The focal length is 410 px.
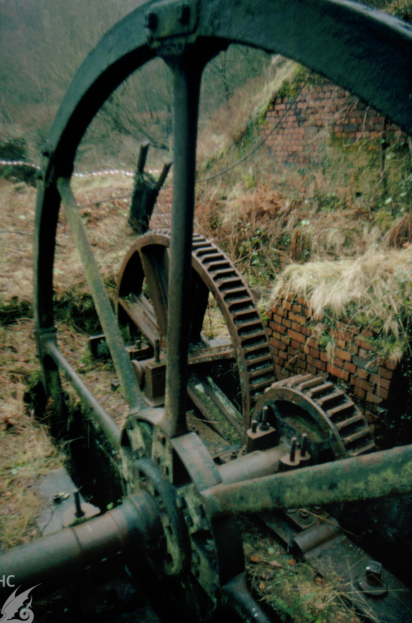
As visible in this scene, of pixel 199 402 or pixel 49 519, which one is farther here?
pixel 199 402

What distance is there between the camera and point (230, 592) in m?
1.45

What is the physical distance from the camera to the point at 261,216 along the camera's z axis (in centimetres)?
723

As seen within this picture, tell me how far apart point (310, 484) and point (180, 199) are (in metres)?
0.89

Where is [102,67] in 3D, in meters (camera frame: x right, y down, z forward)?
(-0.39, -0.92, 1.58)

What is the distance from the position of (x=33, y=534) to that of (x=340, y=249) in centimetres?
488

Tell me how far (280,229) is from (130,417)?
556 centimetres

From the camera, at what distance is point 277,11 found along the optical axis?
936 mm

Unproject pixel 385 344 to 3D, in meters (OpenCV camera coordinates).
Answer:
(1.50, 0.28, 3.48)

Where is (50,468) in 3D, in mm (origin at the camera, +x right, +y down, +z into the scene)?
(-1201, 1219, 3154)

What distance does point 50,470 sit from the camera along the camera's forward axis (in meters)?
3.13

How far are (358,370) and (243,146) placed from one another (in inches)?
275

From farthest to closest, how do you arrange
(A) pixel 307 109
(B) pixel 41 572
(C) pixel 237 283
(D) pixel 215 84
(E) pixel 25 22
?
(E) pixel 25 22 → (D) pixel 215 84 → (A) pixel 307 109 → (C) pixel 237 283 → (B) pixel 41 572

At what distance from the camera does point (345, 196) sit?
670 centimetres

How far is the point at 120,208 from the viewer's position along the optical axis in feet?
30.7

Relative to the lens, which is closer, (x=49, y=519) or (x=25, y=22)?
(x=49, y=519)

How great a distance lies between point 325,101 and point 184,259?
23.4ft

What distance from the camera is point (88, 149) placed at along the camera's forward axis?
16665 millimetres

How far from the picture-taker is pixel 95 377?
4.85 m

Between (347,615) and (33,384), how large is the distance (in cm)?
341

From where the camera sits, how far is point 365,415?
12.3 ft

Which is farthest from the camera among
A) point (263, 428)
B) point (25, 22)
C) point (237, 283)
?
point (25, 22)

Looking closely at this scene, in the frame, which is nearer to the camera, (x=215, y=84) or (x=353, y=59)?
(x=353, y=59)
